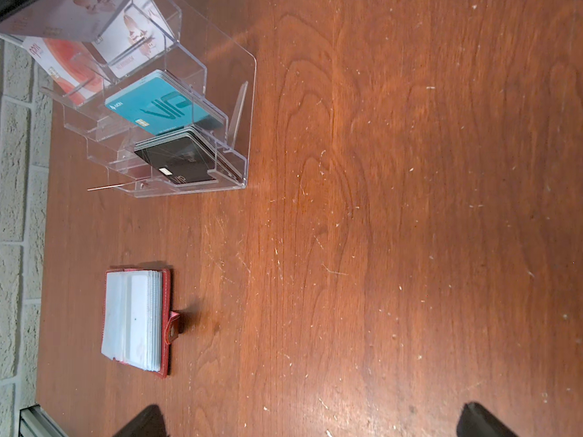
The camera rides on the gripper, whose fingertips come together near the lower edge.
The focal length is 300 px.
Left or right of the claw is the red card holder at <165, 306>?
left
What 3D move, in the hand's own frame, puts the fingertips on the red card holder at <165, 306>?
left 0.146m; down 0.096m; forward 0.188m
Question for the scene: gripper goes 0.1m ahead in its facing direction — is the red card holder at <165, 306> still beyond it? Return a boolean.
true
